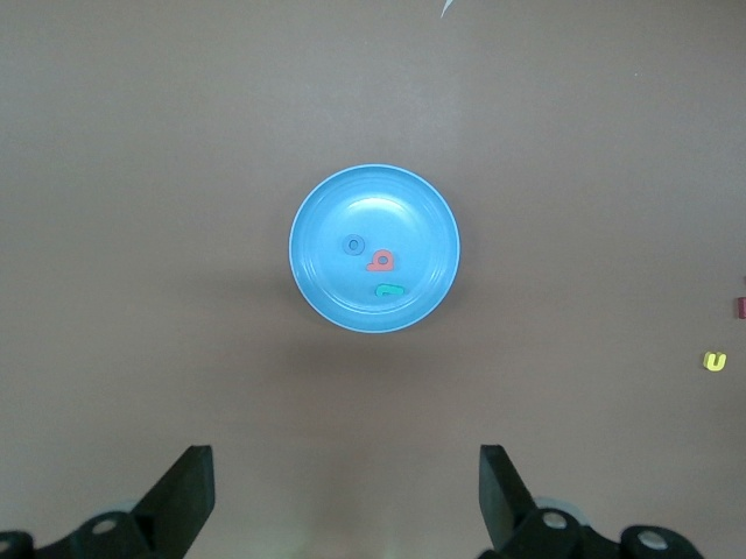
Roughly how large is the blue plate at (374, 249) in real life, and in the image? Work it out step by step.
Physical span ≈ 20.0 cm
Edge pixels: (288, 248), (461, 248)
Span in pixels = 461 − 288 = 173 px
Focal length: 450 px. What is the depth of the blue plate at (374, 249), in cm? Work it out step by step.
Depth = focal length × physical span ÷ span in pixels = 450 × 20.0 ÷ 173 = 52.0 cm
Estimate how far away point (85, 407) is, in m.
0.583
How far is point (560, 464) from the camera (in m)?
0.617
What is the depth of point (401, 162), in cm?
52.8
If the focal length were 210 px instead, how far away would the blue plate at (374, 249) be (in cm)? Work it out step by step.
Depth = focal length × physical span ÷ span in pixels = 210 × 20.0 ÷ 173 = 24.3 cm
